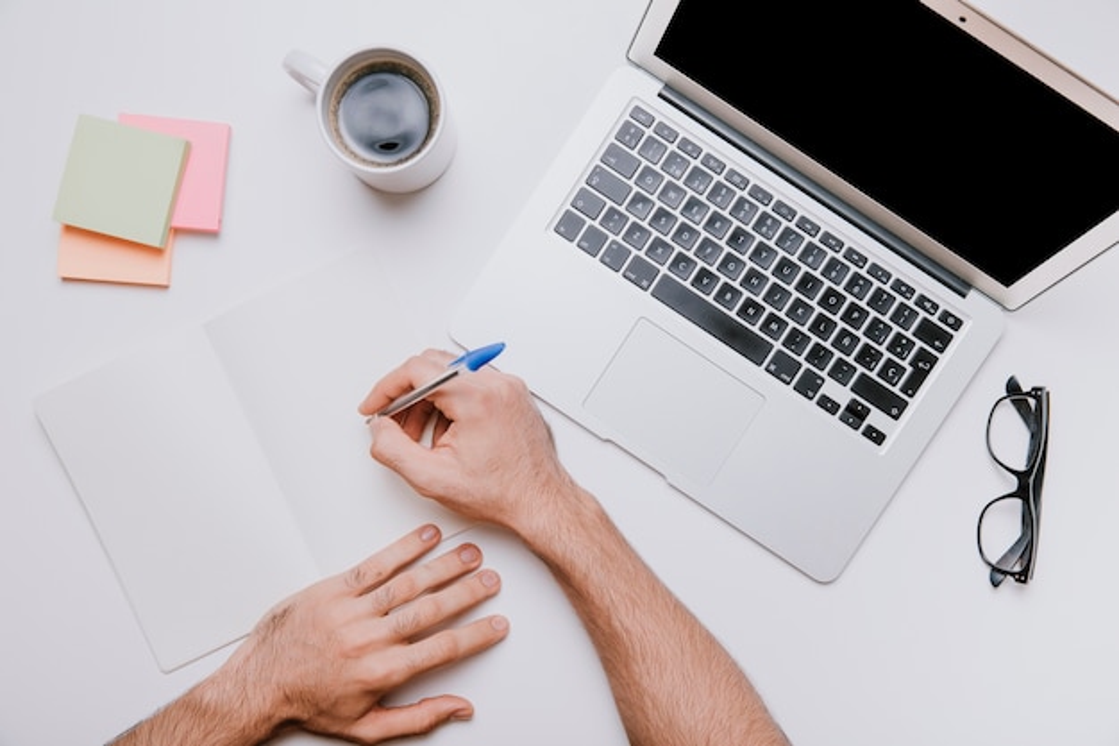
Query: Edge to edge, how wide is the white coffee cup at [381, 115]?
Result: The white coffee cup at [381, 115]: about 8.2 cm.
Query: Edge to edge, how wide is the green sticky note at [122, 181]?
Result: The green sticky note at [122, 181]: about 7.7 cm.
Query: Check which is bigger: the laptop keyboard at [758, 272] or the white coffee cup at [381, 115].
Result: Probably the laptop keyboard.
Query: Camera-to-laptop keyboard at [758, 272] range?
Result: Close to 76.4 cm.
Query: Need the eyeglasses at [1028, 471]'s length.
Result: Roughly 14.0 cm at its longest.
